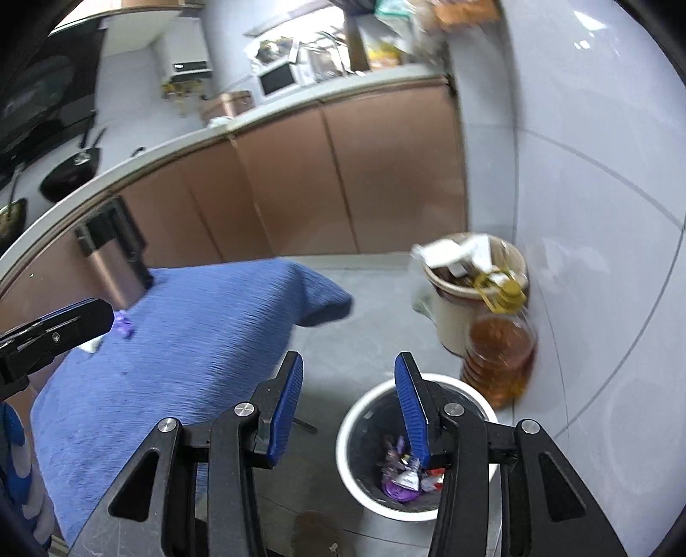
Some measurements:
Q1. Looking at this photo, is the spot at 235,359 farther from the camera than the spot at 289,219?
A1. No.

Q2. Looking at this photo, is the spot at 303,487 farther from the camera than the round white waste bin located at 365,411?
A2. Yes.

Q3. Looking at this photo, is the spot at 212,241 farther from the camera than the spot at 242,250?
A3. No.

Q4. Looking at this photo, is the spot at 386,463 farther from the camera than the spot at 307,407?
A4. No.

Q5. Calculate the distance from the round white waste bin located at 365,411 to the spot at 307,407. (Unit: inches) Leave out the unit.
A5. 14.6

